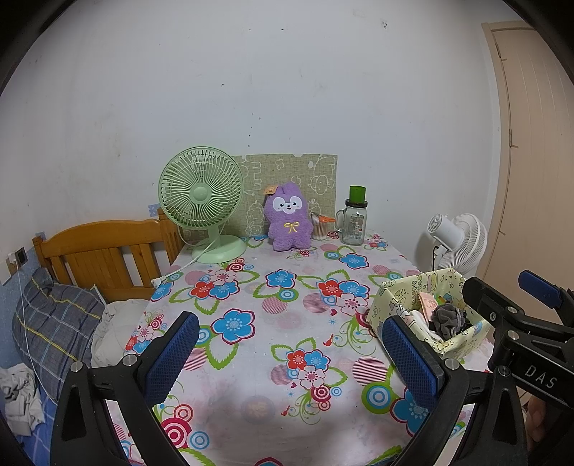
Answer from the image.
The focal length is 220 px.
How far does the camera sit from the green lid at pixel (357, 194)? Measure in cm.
63.3 centimeters

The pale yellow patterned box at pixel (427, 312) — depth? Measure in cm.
30.4 centimeters

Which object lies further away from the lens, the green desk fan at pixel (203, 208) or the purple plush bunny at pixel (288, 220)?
the purple plush bunny

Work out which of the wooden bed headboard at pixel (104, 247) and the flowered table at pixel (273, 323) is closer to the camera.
the flowered table

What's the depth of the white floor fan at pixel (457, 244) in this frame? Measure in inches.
27.9 inches

